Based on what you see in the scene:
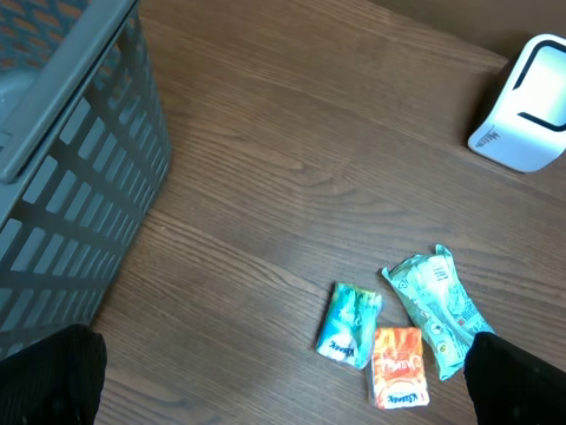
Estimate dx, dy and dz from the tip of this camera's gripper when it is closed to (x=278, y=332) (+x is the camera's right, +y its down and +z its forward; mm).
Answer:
(-3, 94, 313)

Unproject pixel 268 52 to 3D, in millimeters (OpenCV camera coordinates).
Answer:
(-19, -204, 490)

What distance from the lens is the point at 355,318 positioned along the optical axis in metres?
0.387

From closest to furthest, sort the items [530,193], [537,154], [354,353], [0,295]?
[0,295] → [354,353] → [537,154] → [530,193]

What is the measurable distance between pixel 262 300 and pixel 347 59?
1.050 feet

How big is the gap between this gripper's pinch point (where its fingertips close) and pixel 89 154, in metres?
0.192

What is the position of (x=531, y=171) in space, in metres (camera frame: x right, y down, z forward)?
(0.294, -0.048, 0.451)

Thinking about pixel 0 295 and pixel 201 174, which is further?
pixel 201 174

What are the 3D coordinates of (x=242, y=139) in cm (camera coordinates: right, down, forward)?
(-4.9, -8.7, 45.9)

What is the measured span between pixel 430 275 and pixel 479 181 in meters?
0.142

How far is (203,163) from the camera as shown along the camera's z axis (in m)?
0.449

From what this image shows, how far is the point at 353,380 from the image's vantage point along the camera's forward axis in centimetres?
40.0

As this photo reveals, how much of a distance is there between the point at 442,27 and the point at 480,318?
374mm

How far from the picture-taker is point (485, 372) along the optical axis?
3.50 inches

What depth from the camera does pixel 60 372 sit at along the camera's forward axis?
8.0cm

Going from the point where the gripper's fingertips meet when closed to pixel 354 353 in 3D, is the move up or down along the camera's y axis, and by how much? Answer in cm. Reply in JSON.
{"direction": "down", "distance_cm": 10.6}

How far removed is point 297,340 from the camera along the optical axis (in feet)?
1.334

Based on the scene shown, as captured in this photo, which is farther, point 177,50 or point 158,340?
point 177,50

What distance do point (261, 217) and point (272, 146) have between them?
0.288 feet

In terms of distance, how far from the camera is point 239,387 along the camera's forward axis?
39.3 centimetres

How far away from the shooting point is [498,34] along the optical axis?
485mm

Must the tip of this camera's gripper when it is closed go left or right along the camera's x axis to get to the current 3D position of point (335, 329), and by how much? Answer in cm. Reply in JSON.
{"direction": "right", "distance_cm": 5.4}

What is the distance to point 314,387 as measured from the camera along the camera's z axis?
0.396 meters

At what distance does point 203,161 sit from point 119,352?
22.6cm

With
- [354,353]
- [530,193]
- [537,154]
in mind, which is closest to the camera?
[354,353]

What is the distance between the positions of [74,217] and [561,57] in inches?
19.41

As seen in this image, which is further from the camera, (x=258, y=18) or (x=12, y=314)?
(x=258, y=18)
